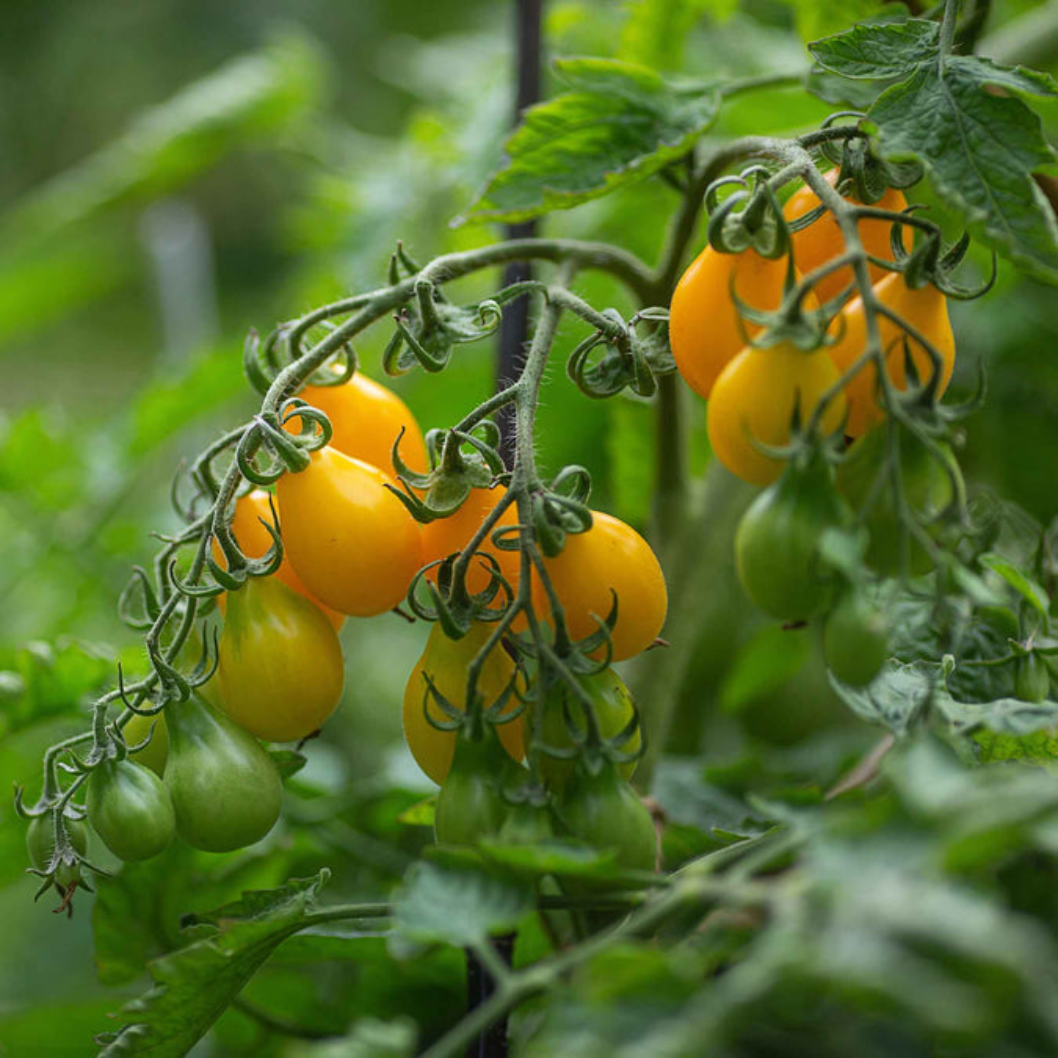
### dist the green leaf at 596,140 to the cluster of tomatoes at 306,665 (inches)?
6.4 inches

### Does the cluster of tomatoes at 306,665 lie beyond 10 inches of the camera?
Yes

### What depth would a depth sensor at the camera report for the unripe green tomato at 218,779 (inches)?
15.5 inches

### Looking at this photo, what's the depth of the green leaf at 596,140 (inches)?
18.6 inches

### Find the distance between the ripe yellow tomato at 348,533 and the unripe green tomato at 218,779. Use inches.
2.4 inches

